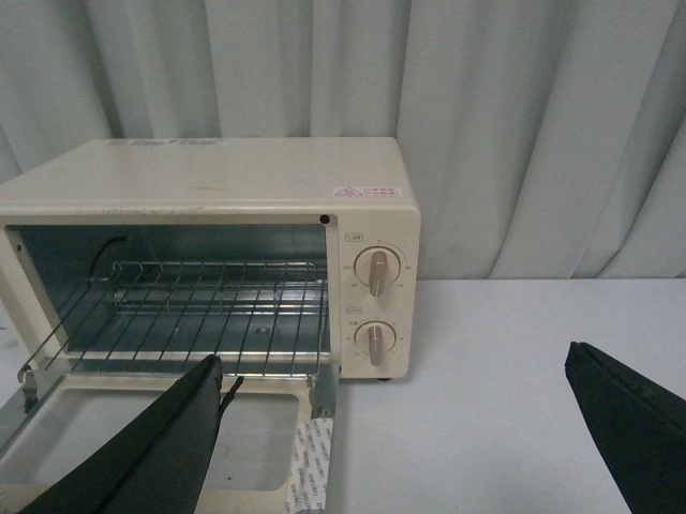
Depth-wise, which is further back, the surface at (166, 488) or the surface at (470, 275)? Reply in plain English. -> The surface at (470, 275), by depth.
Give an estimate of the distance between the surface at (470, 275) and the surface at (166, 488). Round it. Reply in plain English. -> They're about 0.56 m apart.
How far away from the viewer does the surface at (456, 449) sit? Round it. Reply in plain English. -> Looks like 0.37 m.
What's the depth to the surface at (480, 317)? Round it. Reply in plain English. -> 0.53 m or so.
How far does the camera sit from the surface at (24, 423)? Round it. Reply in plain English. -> The surface at (24, 423) sits about 0.39 m away.
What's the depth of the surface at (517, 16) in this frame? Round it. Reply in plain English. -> Roughly 0.42 m from the viewpoint.
